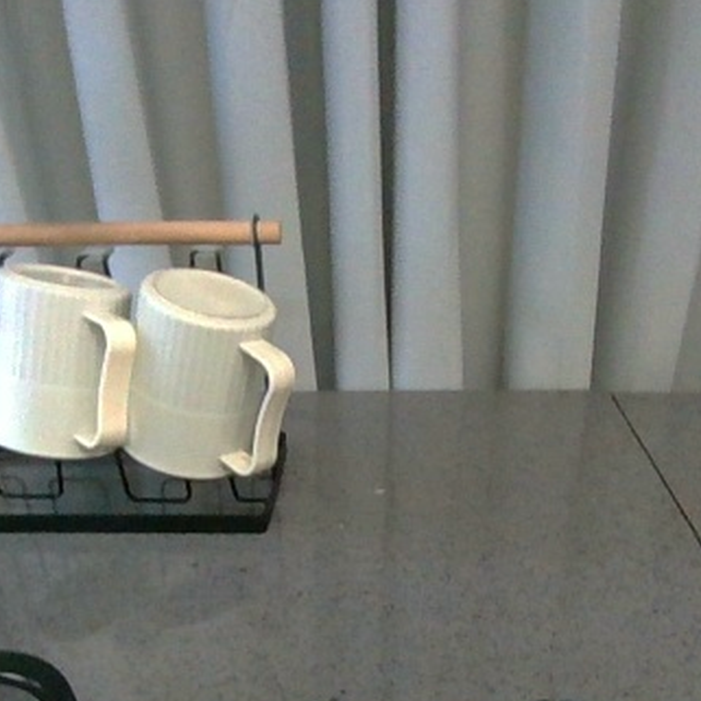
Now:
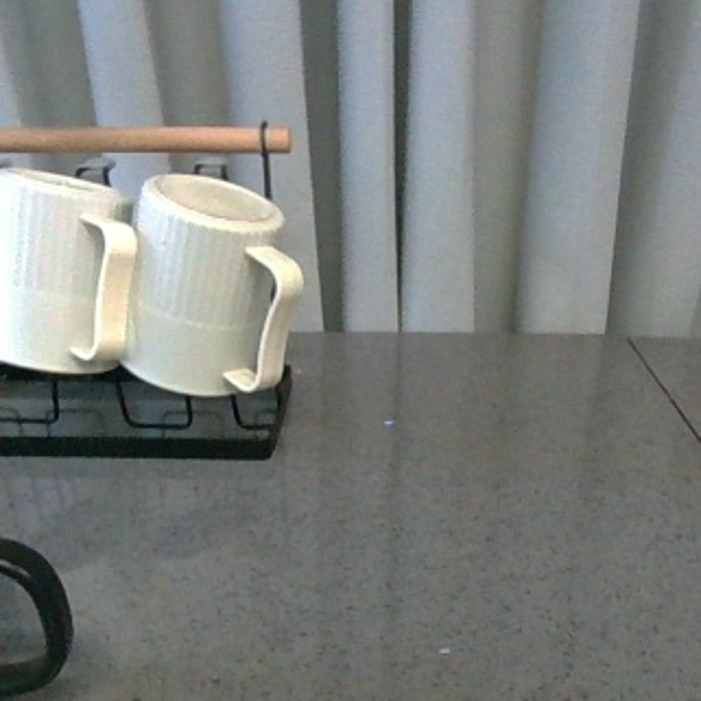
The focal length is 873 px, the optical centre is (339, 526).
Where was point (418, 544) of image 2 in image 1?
[407, 623]
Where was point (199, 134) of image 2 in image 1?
[194, 227]
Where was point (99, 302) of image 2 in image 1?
[101, 395]
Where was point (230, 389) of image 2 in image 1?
[227, 472]
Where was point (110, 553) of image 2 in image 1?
[115, 636]
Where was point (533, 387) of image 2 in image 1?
[520, 449]
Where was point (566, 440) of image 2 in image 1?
[550, 506]
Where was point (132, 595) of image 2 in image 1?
[137, 681]
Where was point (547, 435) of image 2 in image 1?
[531, 502]
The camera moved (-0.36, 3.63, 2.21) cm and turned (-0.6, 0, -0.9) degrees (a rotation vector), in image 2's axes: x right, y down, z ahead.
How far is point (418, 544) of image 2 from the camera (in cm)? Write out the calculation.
In image 1: (407, 623)
Lens distortion: small
Corrected for the turn = (407, 623) rotated by (0.6, 0, 0.9) degrees = (405, 615)
Disparity in y = 615 - 544 = 71 px
Pixels from centre = 615 - 526 = 89 px
Depth = (focal length · move down - pixels from centre · move ahead) / disparity = (873 · 3.63 - 89 · 2.21) / 71 = (3168.99 - 196.69) / 71 = 2972.3 / 71 = 41.9 cm
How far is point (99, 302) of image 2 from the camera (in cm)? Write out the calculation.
In image 1: (101, 395)
Lens distortion: small
Corrected for the turn = (101, 395) rotated by (0.6, 0, 0.9) degrees = (103, 382)
Disparity in y = 382 - 302 = 80 px
Pixels from centre = 382 - 526 = -144 px
Depth = (focal length · move down - pixels from centre · move ahead) / disparity = (873 · 3.63 - (-144) · 2.21) / 80 = (3168.99 - (-318.24)) / 80 = 3487.23 / 80 = 43.6 cm
